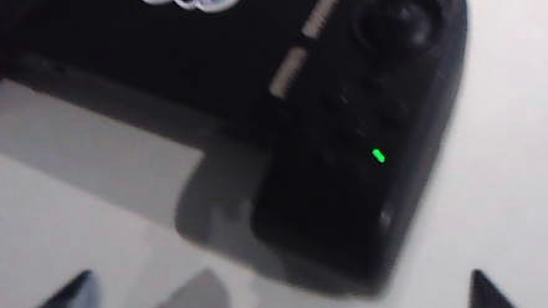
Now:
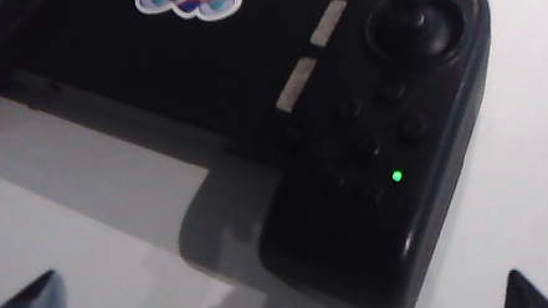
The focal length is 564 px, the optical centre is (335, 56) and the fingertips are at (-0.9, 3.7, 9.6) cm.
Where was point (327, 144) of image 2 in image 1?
[316, 125]
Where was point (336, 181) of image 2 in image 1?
[322, 160]
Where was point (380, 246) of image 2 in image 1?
[360, 218]
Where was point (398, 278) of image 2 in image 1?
[376, 249]
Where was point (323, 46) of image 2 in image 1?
[314, 37]
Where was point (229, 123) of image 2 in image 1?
[224, 106]
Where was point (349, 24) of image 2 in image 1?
[339, 17]
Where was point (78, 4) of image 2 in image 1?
out of view
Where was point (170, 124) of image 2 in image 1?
[170, 106]
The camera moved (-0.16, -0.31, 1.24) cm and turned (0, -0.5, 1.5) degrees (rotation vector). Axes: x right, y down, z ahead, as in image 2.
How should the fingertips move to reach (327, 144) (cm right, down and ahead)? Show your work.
Match in image 1: (316, 125)
Lens distortion: small
With the camera's turn undone = (316, 125) rotated by (0, 0.5, -1.5) degrees = (323, 125)
Disparity in y = 125 - 144 = -19 px
Pixels from centre = 125 - 56 = 69 px
Depth = (focal length * move down - pixels from centre * move ahead) / disparity = (564 * (-0.31) - 69 * 1.24) / (-19) = (-174.84 - 85.56) / (-19) = -260.4 / (-19) = 13.7 cm
Right of the camera = (x - centre x) * depth / focal length = (327 - 335) * 13.7 / 564 = -0.2 cm
Down from the camera = (y - centre y) * depth / focal length = (144 - 56) * 13.7 / 564 = 2.1 cm
From the fingertips = (right, down, depth) - fingertips = (-0.2, 2.1, 13.7) - (-0.9, 3.7, 9.6) = (0.7, -1.6, 4.1) cm
If I closed now, would that point be between the fingertips? no
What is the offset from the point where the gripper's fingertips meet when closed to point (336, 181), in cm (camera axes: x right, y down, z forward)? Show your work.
Match in image 1: (322, 160)
Lens distortion: small
With the camera's turn undone = (322, 160) rotated by (0, 0.5, -1.5) degrees = (330, 160)
Disparity in y = 160 - 181 = -21 px
Pixels from centre = 160 - 56 = 104 px
Depth = (focal length * move down - pixels from centre * move ahead) / disparity = (564 * (-0.31) - 104 * 1.24) / (-21) = (-174.84 - 128.96) / (-21) = -303.8 / (-21) = 14.5 cm
Right of the camera = (x - centre x) * depth / focal length = (336 - 335) * 14.5 / 564 = 0.0 cm
Down from the camera = (y - centre y) * depth / focal length = (181 - 56) * 14.5 / 564 = 3.2 cm
From the fingertips = (right, down, depth) - fingertips = (0.0, 3.2, 14.5) - (-0.9, 3.7, 9.6) = (0.9, -0.5, 4.9) cm
If I closed now, would that point be between the fingertips? no
